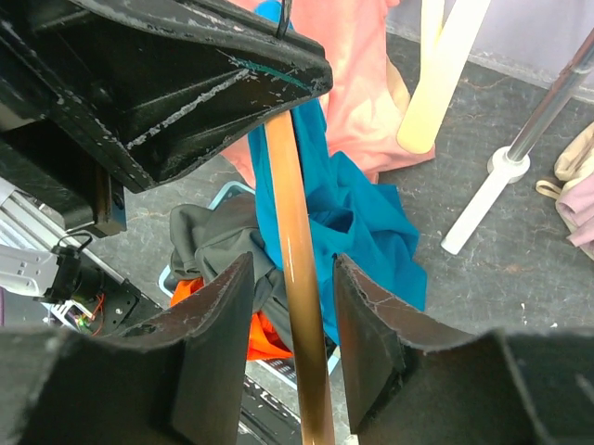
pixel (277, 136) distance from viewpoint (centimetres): 14
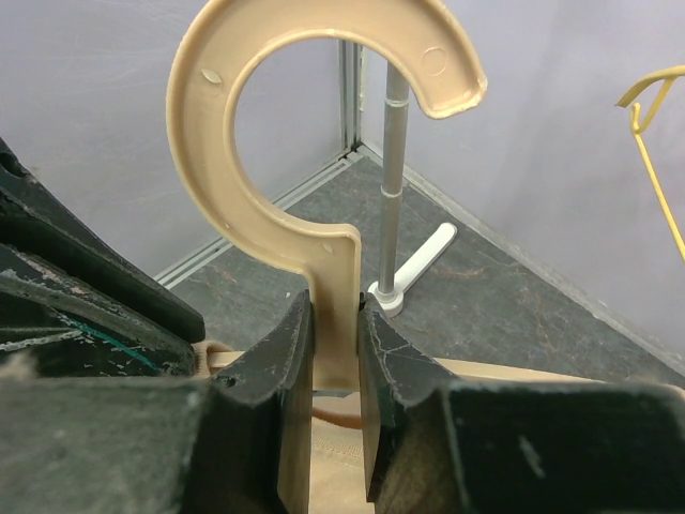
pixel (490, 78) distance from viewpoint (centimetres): 57
